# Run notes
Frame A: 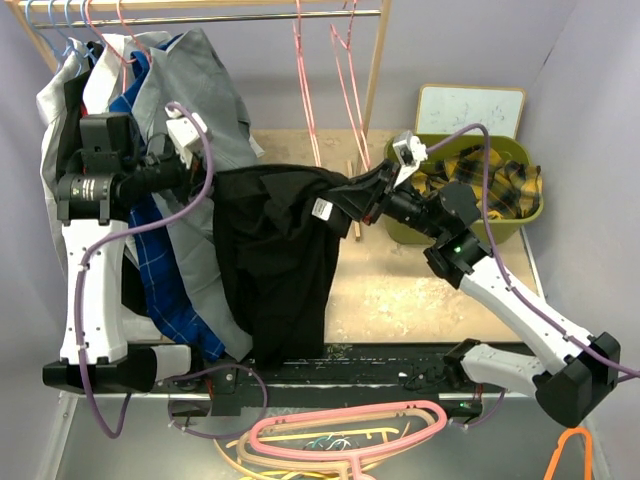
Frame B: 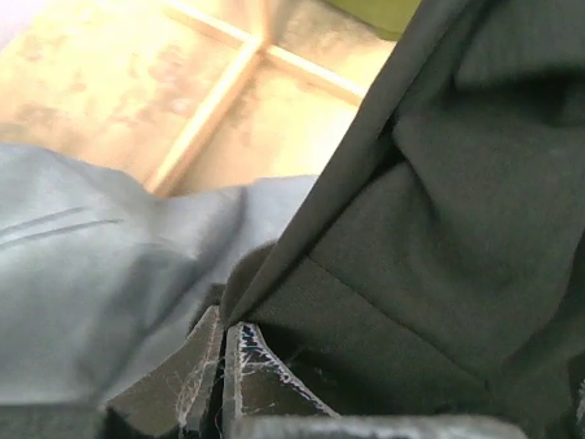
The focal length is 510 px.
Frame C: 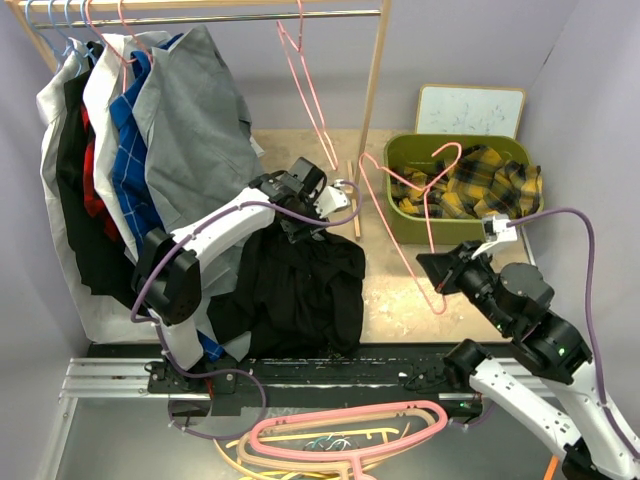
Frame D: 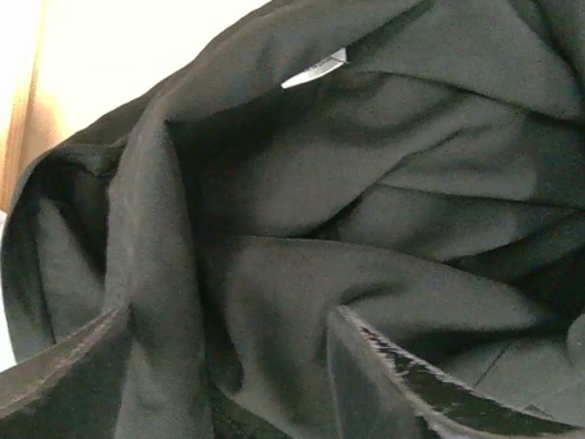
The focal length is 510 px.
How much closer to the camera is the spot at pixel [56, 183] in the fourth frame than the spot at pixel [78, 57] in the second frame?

17.4 inches

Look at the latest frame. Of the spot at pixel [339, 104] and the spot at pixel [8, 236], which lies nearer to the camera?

The spot at pixel [8, 236]

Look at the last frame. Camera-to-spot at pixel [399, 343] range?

6.5 inches

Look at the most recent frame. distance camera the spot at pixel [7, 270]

5.7 inches

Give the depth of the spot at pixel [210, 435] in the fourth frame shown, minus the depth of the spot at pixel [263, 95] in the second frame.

-17.0 inches

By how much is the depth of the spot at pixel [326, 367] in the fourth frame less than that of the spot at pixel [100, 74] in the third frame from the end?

16.8 inches

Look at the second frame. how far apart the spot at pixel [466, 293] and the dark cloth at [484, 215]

1.1 inches

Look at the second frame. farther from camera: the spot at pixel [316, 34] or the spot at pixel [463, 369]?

The spot at pixel [316, 34]

